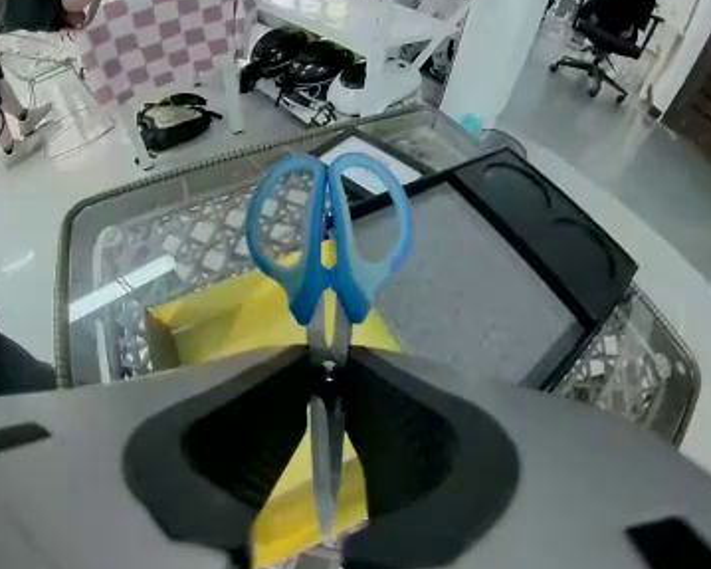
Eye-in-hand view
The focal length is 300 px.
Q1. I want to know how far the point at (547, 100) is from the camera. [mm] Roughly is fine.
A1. 1377

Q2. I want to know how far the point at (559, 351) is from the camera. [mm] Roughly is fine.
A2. 221

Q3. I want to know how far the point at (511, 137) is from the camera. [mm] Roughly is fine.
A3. 1124

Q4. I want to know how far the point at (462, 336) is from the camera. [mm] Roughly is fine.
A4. 221

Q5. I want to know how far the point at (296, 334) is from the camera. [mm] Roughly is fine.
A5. 271

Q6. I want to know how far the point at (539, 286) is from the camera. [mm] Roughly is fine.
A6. 244

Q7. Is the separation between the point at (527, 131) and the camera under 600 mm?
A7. Nope

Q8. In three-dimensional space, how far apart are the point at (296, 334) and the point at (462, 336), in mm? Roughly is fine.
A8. 140

